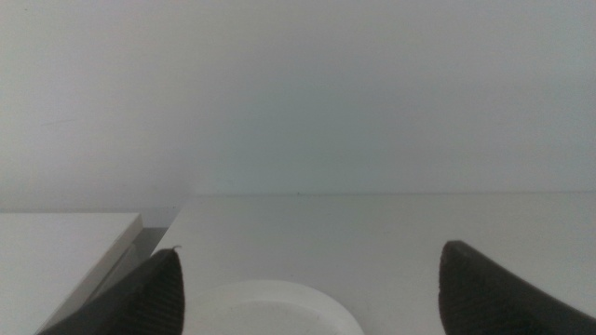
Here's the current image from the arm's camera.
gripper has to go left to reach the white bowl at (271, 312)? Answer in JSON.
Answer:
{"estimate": true}
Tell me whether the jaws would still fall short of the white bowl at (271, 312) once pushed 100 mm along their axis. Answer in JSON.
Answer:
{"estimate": true}
